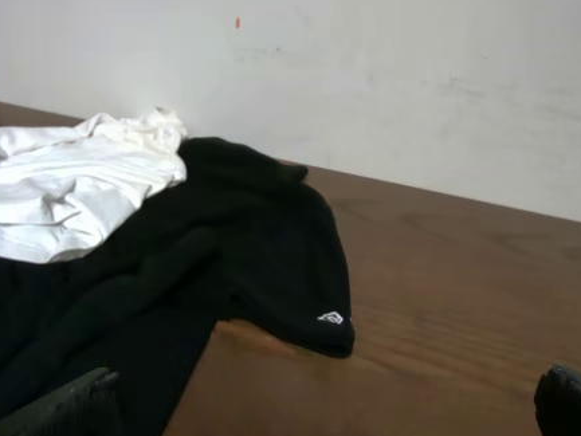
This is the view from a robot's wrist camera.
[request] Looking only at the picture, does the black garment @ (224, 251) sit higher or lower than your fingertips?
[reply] Higher.
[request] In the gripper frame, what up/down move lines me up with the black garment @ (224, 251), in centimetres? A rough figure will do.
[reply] 10 centimetres down.
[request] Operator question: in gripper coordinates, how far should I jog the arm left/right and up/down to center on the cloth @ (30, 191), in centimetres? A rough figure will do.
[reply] 25 centimetres left and 5 centimetres down.
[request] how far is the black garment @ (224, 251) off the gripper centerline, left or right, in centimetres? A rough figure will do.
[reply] 9 centimetres left.
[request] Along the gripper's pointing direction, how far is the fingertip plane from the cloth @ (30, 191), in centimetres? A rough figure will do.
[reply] 27 centimetres.
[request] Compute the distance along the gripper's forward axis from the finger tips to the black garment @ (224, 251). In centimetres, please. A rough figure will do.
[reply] 26 centimetres.
